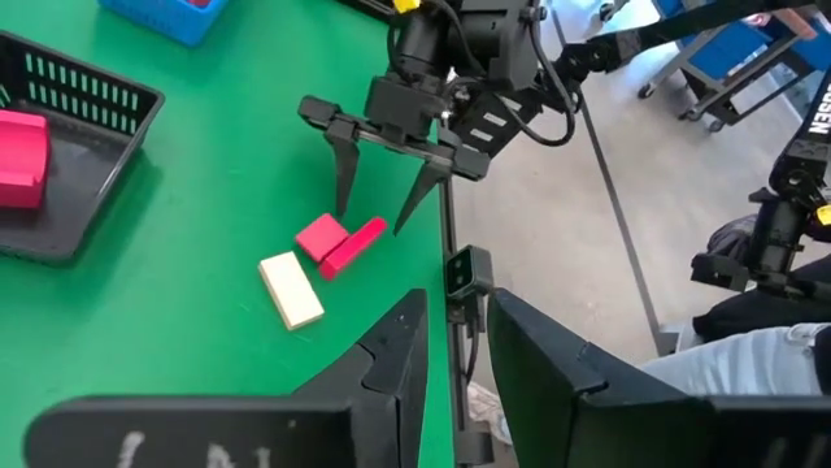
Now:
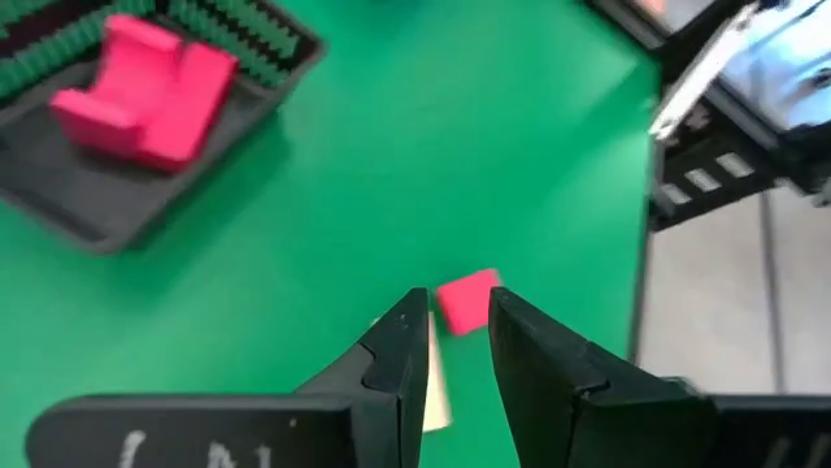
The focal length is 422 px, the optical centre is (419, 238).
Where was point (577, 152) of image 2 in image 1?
hidden
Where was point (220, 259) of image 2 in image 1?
[135, 256]
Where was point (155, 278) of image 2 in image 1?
[92, 279]
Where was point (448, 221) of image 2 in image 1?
[293, 192]
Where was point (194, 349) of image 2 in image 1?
[137, 313]
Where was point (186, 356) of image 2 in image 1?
[134, 319]
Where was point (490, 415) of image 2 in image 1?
[354, 302]
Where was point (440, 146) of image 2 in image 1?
[273, 143]
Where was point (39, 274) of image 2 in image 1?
[6, 297]
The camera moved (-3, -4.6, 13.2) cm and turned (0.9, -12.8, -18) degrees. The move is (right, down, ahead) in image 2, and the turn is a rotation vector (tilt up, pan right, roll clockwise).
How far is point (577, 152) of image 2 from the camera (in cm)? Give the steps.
In image 1: hidden, so can't triangulate
Depth by eye ≈ 36.8 cm
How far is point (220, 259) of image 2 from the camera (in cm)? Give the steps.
In image 1: (135, 256)
Lens distortion: small
With the camera's turn undone = (135, 256) rotated by (-0.9, 12.8, 18) degrees = (261, 195)
Shift in y = 195 - 259 = -64 px
Pixels from centre = 195 - 238 = -43 px
Depth = (focal length · move down - pixels from centre · move ahead) / shift = (422 · (-4.6) - (-43) · 13.2) / (-64) = (-1941.2 - (-567.6)) / (-64) = -1373.6 / (-64) = 21.5 cm
